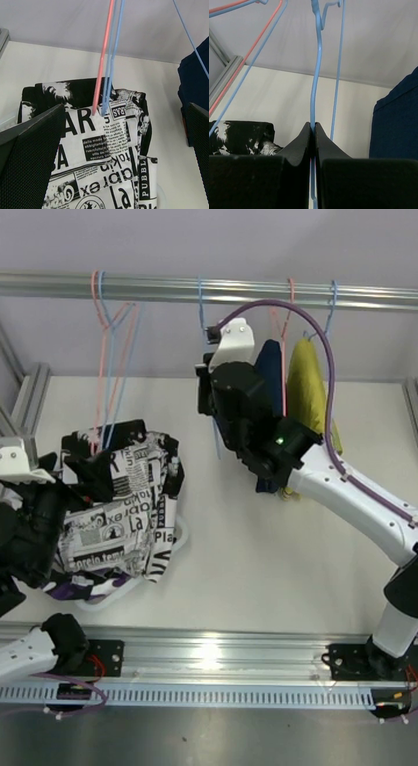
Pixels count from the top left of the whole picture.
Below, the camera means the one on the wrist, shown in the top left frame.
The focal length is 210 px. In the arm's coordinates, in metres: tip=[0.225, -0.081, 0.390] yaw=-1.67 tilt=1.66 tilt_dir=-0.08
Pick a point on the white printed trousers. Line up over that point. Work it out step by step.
White printed trousers: at (100, 166)
Going straight down, the gripper lands at: (91, 203)
Error right in the image ≈ 0.009 m
Error up in the image ≈ 0.055 m
Image right, in the arm's axes = (cos(yaw), sin(yaw)) = (cos(-1.67), sin(-1.67)) = (-0.099, -0.995)
Image up, in the arm's axes = (-sin(yaw), cos(yaw)) = (0.995, -0.099)
Move = error right · image right + error up · image up = 0.009 · (-0.099, -0.995) + 0.055 · (0.995, -0.099) = (0.054, -0.014) m
Goal = tip + move = (0.225, -0.081) + (0.054, -0.014) = (0.279, -0.095) m
Length of the move = √(0.054² + (-0.014)²) = 0.056 m
Already lined up (within 0.02 m)? 0.056 ≥ 0.02, so no
